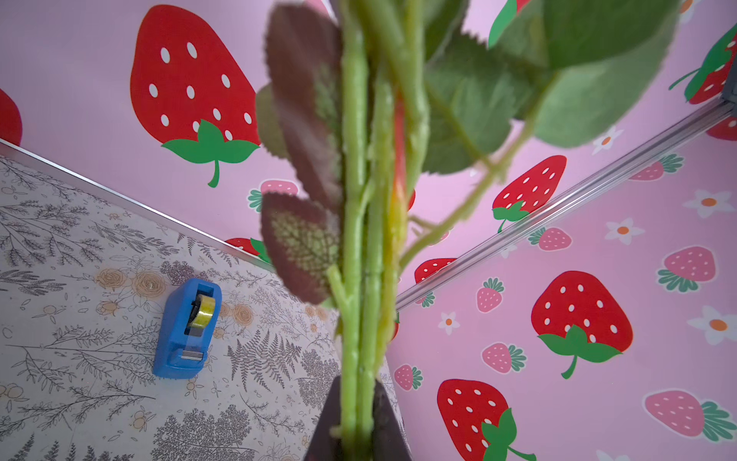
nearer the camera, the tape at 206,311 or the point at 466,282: The tape at 206,311.
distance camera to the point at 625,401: 18.9 inches.
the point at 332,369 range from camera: 21.6 inches.
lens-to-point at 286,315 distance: 21.0 inches.
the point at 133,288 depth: 13.7 inches.
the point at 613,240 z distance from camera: 22.9 inches.
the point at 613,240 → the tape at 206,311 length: 32.3 inches.
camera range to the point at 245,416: 14.5 inches.
